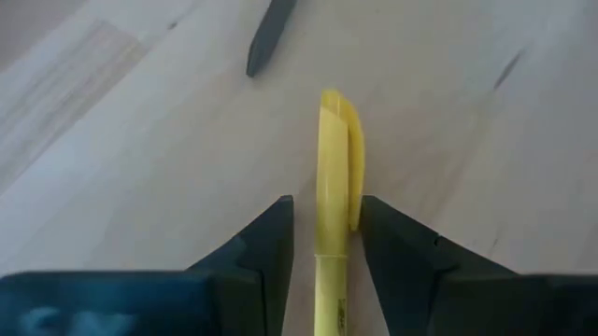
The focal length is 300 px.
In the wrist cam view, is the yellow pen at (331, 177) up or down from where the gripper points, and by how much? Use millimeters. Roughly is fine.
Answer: Up: 17 mm.
